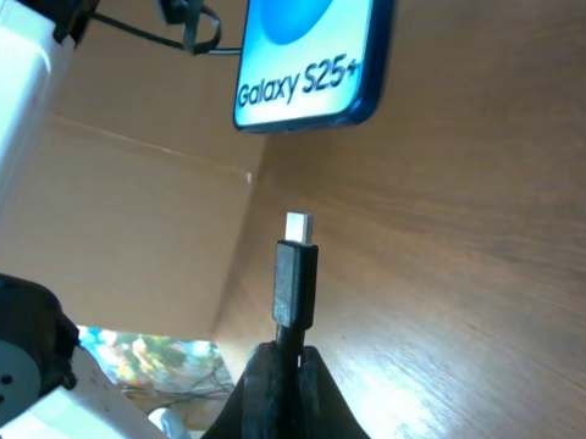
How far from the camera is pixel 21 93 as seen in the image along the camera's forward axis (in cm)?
22.0

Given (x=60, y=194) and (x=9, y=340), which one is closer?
(x=9, y=340)

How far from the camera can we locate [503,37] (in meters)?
0.368

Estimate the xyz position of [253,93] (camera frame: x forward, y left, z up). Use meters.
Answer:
(0.144, 0.014, 0.046)

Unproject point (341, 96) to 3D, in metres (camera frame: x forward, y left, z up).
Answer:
(0.106, -0.013, 0.033)

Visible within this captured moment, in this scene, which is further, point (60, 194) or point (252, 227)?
point (252, 227)

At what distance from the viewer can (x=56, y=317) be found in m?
0.303

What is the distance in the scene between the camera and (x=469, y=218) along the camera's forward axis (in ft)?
1.165

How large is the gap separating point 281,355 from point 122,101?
2.448 feet

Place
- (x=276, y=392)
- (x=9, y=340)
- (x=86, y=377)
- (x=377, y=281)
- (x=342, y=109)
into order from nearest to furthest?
(x=276, y=392)
(x=342, y=109)
(x=9, y=340)
(x=86, y=377)
(x=377, y=281)

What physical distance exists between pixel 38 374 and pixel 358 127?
1.512 feet

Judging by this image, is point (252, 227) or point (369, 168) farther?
point (252, 227)

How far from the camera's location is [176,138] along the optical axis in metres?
0.770

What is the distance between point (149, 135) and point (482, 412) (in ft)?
2.251

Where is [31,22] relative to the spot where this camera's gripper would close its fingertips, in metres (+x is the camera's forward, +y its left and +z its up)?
(0.116, 0.141, 0.141)

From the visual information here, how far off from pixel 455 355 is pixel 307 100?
0.296m

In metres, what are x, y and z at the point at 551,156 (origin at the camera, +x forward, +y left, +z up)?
(0.300, -0.198, 0.048)

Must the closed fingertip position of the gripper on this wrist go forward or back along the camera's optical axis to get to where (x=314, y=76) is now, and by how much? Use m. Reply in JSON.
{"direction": "forward", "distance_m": 0.021}

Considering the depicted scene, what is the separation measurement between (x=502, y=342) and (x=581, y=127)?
0.170 m

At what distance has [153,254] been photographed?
2.671 feet

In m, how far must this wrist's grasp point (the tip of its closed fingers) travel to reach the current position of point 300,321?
0.014

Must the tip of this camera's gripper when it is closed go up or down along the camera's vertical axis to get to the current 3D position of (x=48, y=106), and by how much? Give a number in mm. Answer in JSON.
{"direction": "up", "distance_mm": 105}

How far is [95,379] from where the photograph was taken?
30.7 cm

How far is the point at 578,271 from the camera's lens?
0.869ft

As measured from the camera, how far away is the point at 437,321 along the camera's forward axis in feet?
1.179

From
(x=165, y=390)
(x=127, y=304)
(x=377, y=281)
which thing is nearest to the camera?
(x=377, y=281)

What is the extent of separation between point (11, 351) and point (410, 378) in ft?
1.046
